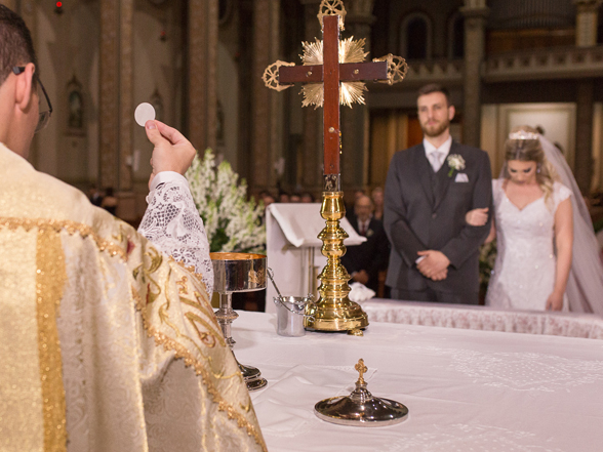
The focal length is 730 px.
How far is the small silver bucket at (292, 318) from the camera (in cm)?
221.2
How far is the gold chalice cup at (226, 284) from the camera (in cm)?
185.4
